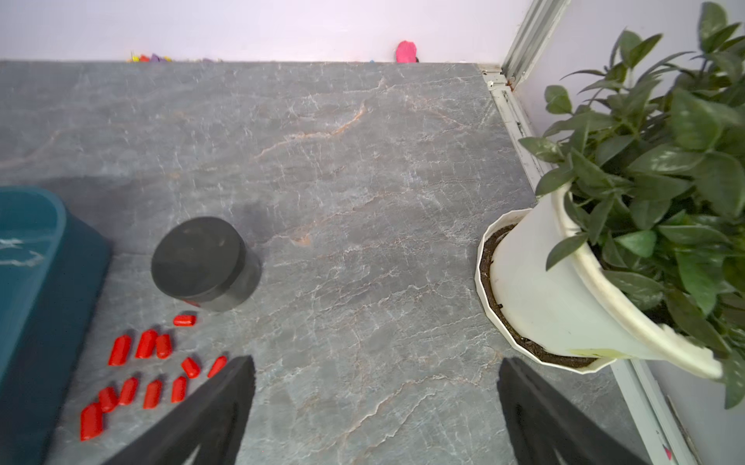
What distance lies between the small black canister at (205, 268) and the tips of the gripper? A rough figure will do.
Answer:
184 mm.
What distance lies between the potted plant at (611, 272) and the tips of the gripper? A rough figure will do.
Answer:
153 mm.
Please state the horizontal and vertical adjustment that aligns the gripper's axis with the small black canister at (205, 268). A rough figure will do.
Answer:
140 mm to the left and 37 mm down.
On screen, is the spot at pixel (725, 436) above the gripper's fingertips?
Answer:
No.
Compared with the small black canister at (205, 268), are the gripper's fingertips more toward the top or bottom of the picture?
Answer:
Bottom.
